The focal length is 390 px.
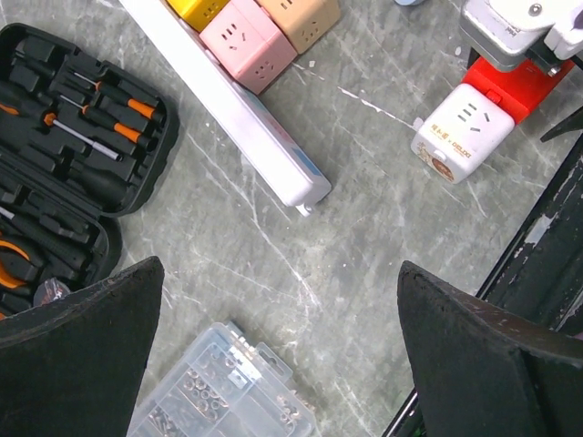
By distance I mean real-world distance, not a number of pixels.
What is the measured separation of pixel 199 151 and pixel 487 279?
1.042ft

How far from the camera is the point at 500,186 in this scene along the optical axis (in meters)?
0.362

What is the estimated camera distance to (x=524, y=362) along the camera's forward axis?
2.57 inches

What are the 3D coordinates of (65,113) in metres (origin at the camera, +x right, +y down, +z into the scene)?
(-0.253, -0.118, 0.440)

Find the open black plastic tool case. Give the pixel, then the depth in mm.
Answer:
(107, 188), 436 mm

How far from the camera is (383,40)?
39.1 cm

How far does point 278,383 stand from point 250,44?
0.311m

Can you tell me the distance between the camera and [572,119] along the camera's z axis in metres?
0.286

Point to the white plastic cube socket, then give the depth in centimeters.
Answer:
(462, 134), 31.5 centimeters

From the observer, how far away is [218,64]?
0.359m

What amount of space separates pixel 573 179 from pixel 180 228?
0.386m

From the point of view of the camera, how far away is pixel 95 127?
0.431 meters

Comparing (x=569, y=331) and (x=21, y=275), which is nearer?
(x=569, y=331)

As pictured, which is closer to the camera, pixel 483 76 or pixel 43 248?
pixel 483 76

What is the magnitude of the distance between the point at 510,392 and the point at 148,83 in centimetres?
46.7

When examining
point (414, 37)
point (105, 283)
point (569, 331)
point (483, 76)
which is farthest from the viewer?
point (414, 37)

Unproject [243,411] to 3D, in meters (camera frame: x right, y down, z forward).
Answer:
(-0.044, 0.179, 0.363)

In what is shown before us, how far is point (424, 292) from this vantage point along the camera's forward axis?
115 millimetres

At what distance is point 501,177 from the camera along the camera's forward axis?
363mm
